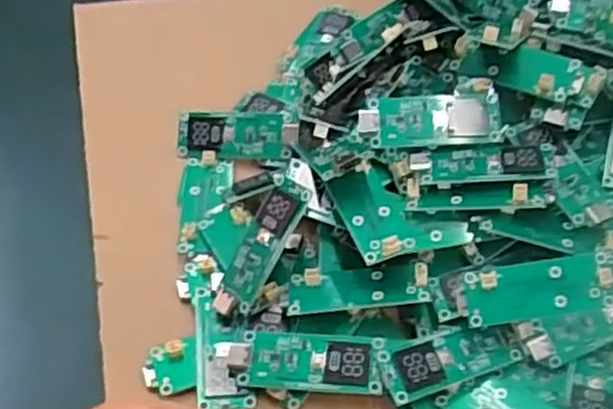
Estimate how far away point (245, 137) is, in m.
0.309
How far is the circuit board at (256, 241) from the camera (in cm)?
26.8
